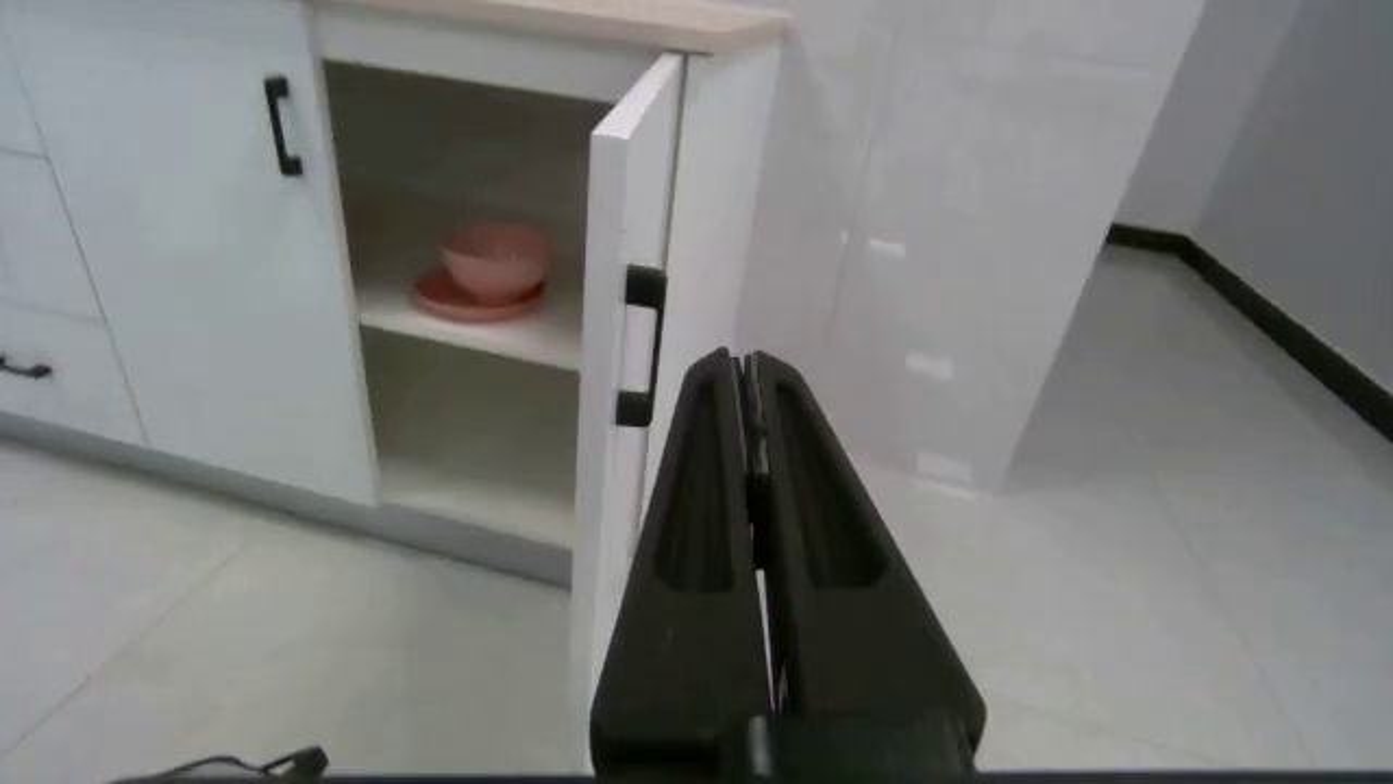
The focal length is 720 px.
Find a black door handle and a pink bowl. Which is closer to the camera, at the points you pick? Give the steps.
Black door handle: at (277, 86), depth ~ 74.4 cm
Pink bowl: at (501, 275), depth ~ 90.6 cm
Comparison: 74.4 < 90.6
Closer to the camera: black door handle
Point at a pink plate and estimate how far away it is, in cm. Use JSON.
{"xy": [442, 297], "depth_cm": 92.8}
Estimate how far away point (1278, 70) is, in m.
2.152
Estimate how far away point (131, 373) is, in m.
1.021
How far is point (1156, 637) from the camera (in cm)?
116.5
